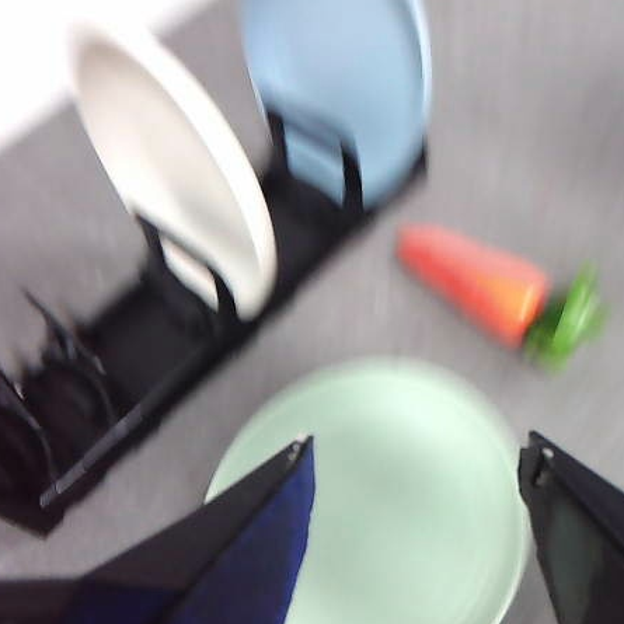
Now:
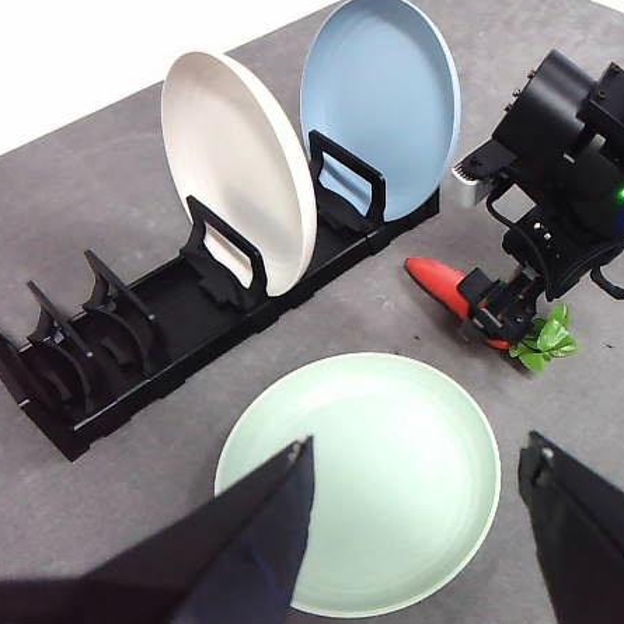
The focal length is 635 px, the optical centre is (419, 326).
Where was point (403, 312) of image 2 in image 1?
[399, 309]
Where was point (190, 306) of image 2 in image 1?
[157, 335]
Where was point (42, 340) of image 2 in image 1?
[0, 404]
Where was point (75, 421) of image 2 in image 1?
[40, 490]
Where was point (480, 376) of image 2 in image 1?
[495, 377]
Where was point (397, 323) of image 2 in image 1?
[393, 323]
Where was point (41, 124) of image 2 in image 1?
out of view
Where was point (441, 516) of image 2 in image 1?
[461, 565]
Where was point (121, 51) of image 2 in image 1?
[56, 44]
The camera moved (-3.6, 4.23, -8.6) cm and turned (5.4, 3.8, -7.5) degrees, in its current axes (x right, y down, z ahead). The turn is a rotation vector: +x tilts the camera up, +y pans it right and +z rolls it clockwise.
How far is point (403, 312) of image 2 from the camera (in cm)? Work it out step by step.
Match in image 1: (399, 309)
Lens distortion: small
Without the rotation = (399, 309) rotated by (-5.4, -3.8, 7.5) degrees = (355, 364)
Shift in y = 364 - 312 = 52 px
Pixels from centre = 364 - 326 = 38 px
Depth = (focal length * move down - pixels from centre * move ahead) / shift = (635 * 4.23 - 38 * (-8.6)) / 52 = (2686.05 - (-326.8)) / 52 = 3012.85 / 52 = 57.9 cm
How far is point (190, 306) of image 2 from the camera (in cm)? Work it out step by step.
Match in image 1: (157, 335)
Lens distortion: small
Without the rotation = (157, 335) rotated by (-5.4, -3.8, 7.5) degrees = (103, 358)
Shift in x = 103 - 190 = -87 px
Pixels from centre = 103 - 419 = -316 px
Depth = (focal length * move right - pixels from centre * move ahead) / shift = (635 * (-3.6) - (-316) * (-8.6)) / (-87) = (-2286 - 2717.6) / (-87) = -5003.6 / (-87) = 57.5 cm
